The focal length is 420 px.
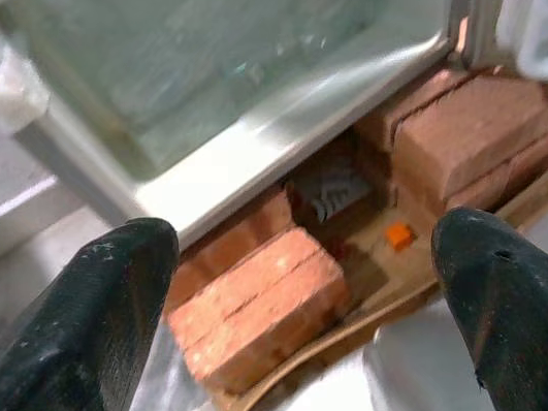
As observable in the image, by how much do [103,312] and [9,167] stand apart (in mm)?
860

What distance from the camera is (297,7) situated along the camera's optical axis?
0.477m

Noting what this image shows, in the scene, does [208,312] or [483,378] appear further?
[208,312]

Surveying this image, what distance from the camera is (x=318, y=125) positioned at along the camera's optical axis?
476 mm

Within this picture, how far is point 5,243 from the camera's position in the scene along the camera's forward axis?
0.864 meters

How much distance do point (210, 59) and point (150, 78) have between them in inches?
2.67

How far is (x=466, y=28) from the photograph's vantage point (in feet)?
1.566

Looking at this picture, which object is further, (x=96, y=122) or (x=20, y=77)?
(x=96, y=122)

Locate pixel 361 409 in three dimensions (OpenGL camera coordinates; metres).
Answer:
(0.111, -0.260, -0.525)

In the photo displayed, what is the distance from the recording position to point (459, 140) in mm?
481

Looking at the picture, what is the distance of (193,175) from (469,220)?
414mm

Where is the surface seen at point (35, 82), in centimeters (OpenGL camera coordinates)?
(-16.4, 8.5, -29.3)

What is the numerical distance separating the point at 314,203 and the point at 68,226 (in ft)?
1.680

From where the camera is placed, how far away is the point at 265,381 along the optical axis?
1.696 feet

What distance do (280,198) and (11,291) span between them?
0.619 meters

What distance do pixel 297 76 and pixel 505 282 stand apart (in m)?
0.489

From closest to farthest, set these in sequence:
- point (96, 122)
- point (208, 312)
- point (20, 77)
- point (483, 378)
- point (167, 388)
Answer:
point (483, 378) → point (20, 77) → point (96, 122) → point (208, 312) → point (167, 388)

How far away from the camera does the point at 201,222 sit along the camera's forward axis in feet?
1.486

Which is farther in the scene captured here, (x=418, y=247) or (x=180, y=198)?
(x=418, y=247)

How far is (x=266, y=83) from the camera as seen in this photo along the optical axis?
515 mm

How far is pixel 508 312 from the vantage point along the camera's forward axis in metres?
0.069

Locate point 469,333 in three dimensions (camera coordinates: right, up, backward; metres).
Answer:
(0.039, -0.026, -0.083)

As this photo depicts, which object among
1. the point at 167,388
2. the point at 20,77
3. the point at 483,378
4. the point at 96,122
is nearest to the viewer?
the point at 483,378
